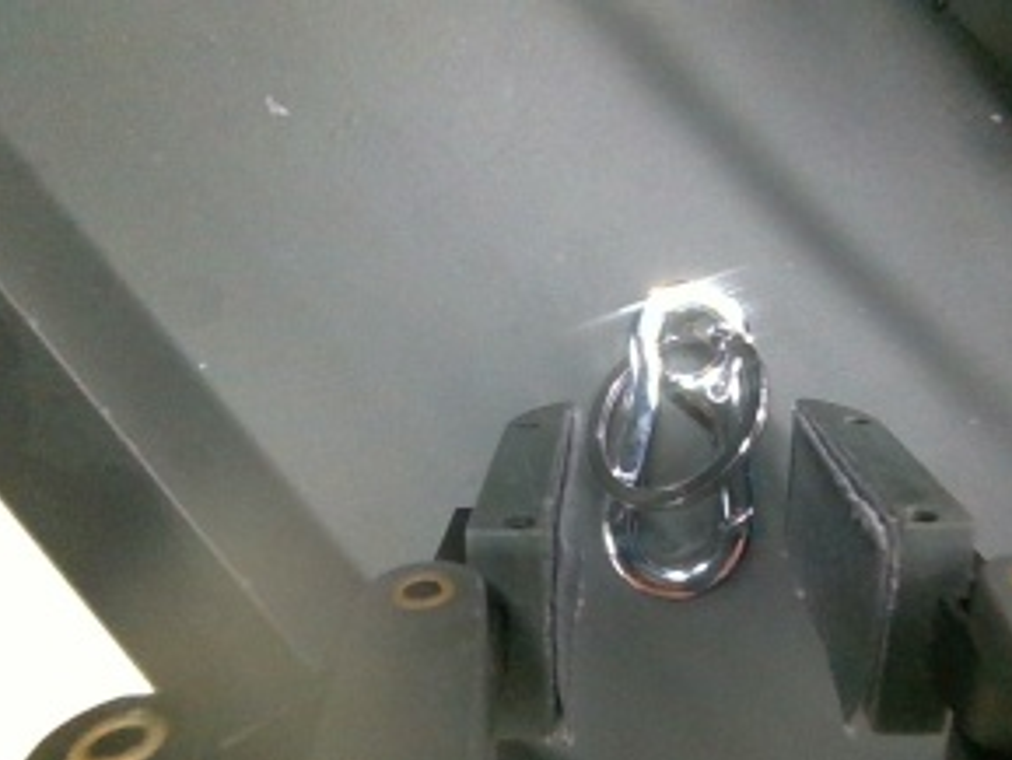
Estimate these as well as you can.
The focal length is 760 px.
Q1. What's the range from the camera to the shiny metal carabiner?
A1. Somewhere near 4.2 inches.

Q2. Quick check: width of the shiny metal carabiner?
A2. Best guess: 0.9 inches.

